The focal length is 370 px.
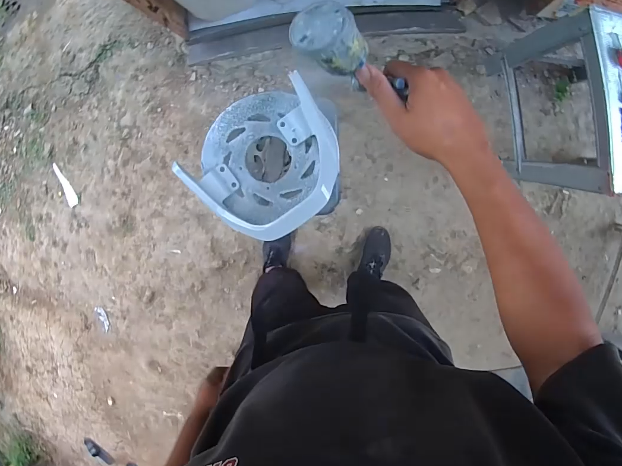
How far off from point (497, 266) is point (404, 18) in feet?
3.67

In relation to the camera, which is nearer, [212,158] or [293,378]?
[293,378]

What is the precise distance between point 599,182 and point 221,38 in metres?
1.30

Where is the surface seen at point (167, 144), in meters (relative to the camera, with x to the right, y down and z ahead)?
(-0.609, -0.381, 1.439)

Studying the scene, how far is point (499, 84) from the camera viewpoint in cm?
126.6

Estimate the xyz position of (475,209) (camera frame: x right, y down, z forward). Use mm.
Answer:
(175, -27, 362)

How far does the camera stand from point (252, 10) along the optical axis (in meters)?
1.10

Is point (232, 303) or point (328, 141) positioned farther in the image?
point (232, 303)

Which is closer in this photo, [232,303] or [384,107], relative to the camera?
[384,107]

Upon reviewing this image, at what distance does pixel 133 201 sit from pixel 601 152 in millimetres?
1715

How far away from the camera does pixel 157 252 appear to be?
5.119 feet

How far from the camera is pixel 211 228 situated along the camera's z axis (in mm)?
1494

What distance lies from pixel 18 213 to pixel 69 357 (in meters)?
0.89

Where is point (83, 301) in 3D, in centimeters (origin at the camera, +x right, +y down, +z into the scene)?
(-124.6, 35.3, 168.7)

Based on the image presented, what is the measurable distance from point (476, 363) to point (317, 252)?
0.92 meters

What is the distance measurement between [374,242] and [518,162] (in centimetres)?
63.7

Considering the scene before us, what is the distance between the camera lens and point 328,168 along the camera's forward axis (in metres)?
0.58

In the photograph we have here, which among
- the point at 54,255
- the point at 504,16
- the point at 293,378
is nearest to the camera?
the point at 293,378

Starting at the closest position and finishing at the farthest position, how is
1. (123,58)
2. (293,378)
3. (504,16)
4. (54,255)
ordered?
(293,378)
(504,16)
(123,58)
(54,255)

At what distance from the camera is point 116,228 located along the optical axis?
5.100ft

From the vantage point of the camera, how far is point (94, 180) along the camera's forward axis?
4.970ft

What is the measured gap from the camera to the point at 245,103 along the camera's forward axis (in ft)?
2.01

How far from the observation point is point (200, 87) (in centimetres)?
138.2
